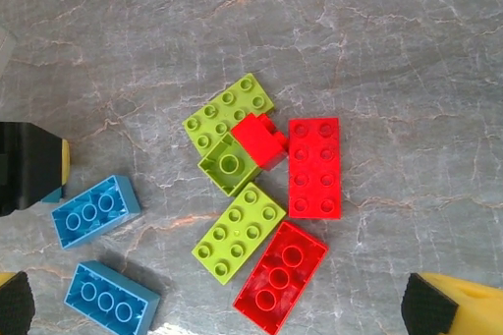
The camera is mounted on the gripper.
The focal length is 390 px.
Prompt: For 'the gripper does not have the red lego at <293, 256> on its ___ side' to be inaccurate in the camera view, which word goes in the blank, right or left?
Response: right

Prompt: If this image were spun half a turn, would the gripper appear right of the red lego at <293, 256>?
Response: yes

